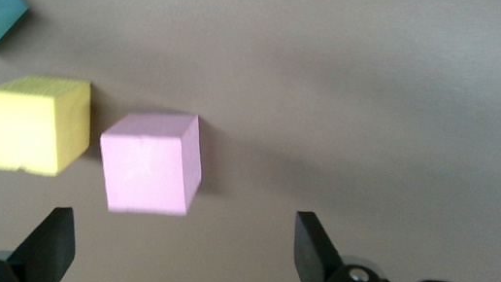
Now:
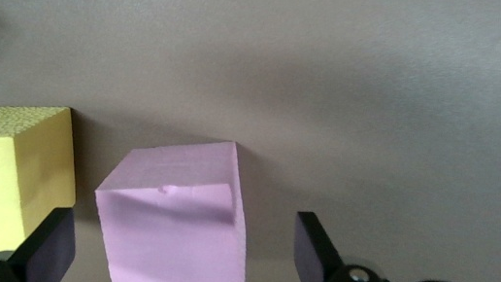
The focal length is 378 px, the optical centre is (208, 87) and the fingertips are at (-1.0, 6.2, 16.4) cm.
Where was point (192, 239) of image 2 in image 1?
[156, 171]
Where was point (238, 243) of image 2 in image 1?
[183, 176]
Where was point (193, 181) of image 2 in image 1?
[160, 135]
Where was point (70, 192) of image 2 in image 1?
[86, 137]
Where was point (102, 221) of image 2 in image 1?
[103, 154]
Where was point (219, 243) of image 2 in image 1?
[172, 175]
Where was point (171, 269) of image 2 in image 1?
[142, 189]
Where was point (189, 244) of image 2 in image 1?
[154, 174]
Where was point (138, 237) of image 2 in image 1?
[124, 167]
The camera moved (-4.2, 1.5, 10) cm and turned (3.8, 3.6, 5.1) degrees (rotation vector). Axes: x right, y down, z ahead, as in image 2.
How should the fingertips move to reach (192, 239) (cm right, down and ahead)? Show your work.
In image 1: (156, 171)
Lens distortion: small
Without the rotation = (156, 171) rotated by (-3.8, -3.6, -5.1) degrees = (139, 204)
Parallax in x = 139 - 192 = -53 px
Pixels from centre = 139 - 208 = -69 px
Depth = (focal length × move right - pixels from centre × move ahead) / parallax = (378 × (-4.2) - (-69) × 10) / (-53) = (-1587.6 - (-690)) / (-53) = -897.6 / (-53) = 16.9 cm
Right of the camera = (x - centre x) × depth / focal length = (192 - 208) × 16.9 / 378 = -0.7 cm
Down from the camera = (y - centre y) × depth / focal length = (239 - 87) × 16.9 / 378 = 6.8 cm
From the fingertips = (right, down, depth) - fingertips = (-0.7, 6.8, 16.9) - (-1.0, 6.2, 16.4) = (0.3, 0.6, 0.5) cm
Between the fingers? maybe
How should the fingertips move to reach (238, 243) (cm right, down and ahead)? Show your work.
In image 1: (183, 176)
Lens distortion: small
Without the rotation = (183, 176) rotated by (-3.8, -3.6, -5.1) degrees = (168, 206)
Parallax in x = 168 - 238 = -70 px
Pixels from centre = 168 - 208 = -40 px
Depth = (focal length × move right - pixels from centre × move ahead) / parallax = (378 × (-4.2) - (-40) × 10) / (-70) = (-1587.6 - (-400)) / (-70) = -1187.6 / (-70) = 17.0 cm
Right of the camera = (x - centre x) × depth / focal length = (238 - 208) × 17.0 / 378 = 1.3 cm
Down from the camera = (y - centre y) × depth / focal length = (243 - 87) × 17.0 / 378 = 7.0 cm
From the fingertips = (right, down, depth) - fingertips = (1.3, 7.0, 17.0) - (-1.0, 6.2, 16.4) = (2.3, 0.8, 0.6) cm
Between the fingers? maybe
